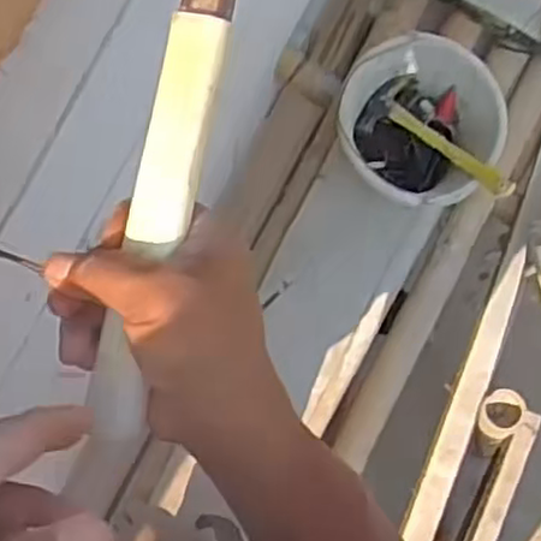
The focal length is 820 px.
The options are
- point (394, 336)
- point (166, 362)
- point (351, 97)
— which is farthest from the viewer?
point (394, 336)

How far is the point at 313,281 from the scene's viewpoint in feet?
4.521

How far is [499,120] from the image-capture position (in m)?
1.316

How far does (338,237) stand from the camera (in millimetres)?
1365

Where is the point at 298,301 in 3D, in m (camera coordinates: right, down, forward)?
(0.048, 0.053, 1.387)

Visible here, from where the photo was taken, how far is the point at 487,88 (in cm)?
131.8

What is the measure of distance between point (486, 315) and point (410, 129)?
362mm

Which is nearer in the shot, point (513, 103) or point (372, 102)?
point (372, 102)

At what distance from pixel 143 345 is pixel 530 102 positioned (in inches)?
54.24

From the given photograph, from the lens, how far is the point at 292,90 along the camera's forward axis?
1576 millimetres

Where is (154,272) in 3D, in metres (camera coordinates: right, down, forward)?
(-0.047, 0.001, 0.341)

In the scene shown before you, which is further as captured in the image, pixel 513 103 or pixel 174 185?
pixel 513 103

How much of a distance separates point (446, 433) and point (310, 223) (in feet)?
1.465

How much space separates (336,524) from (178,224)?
148mm

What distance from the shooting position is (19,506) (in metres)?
0.325

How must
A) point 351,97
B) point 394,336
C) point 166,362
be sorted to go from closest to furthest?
1. point 166,362
2. point 351,97
3. point 394,336

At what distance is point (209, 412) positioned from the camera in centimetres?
34.3

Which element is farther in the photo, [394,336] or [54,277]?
[394,336]

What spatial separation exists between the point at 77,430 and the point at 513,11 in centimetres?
138.0

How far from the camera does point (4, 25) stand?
0.344m

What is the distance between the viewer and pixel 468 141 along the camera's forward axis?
1.369 metres

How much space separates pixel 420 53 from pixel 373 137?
162mm

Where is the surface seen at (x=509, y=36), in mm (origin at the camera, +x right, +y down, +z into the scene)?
(430, -416, 1521)
